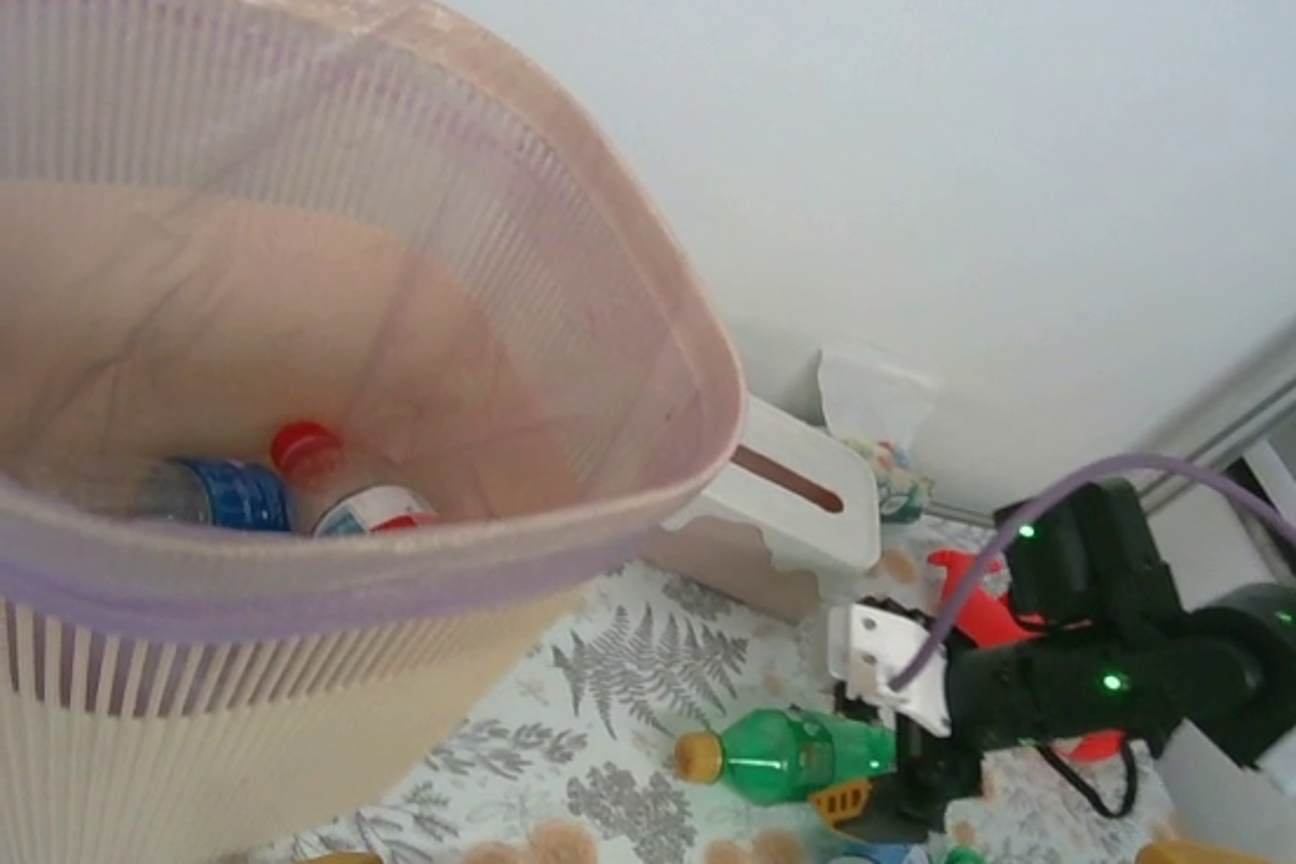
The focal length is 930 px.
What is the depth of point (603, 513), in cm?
25.1
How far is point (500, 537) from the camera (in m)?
0.231
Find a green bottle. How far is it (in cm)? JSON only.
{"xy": [779, 755], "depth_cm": 56.4}
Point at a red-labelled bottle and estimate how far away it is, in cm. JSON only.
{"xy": [345, 490], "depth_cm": 45.2}
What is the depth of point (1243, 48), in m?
0.623
